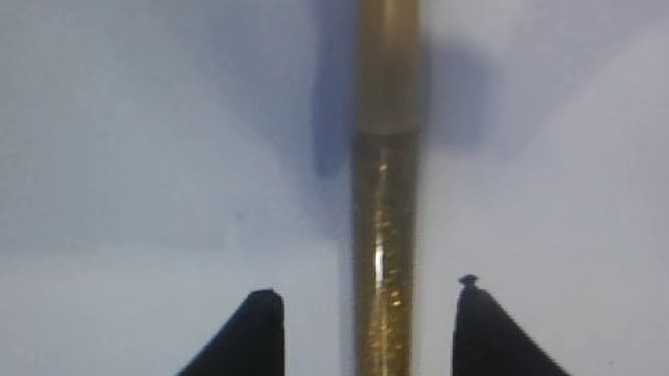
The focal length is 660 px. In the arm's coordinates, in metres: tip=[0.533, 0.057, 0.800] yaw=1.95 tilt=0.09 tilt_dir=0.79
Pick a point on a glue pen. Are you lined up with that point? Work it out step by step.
Glue pen: at (385, 240)
Where the gripper would land: (366, 262)
Gap right in the image ≈ 0.004 m
Gap up in the image ≈ 0.006 m
Image right, in the arm's axes = (cos(yaw), sin(yaw)) = (cos(1.95), sin(1.95)) = (-0.370, 0.929)
Image up, in the arm's axes = (-sin(yaw), cos(yaw)) = (-0.929, -0.370)
Move = gap right × image right + gap up × image up = 0.004 × (-0.370, 0.929) + 0.006 × (-0.929, -0.370) = (-0.007, 0.001) m
Goal = tip + move = (0.533, 0.057) + (-0.007, 0.001) = (0.526, 0.058) m
Length of the move = √((-0.007)² + 0.001²) = 0.007 m
Lined up (within 0.02 m)? 0.007 < 0.02, so yes
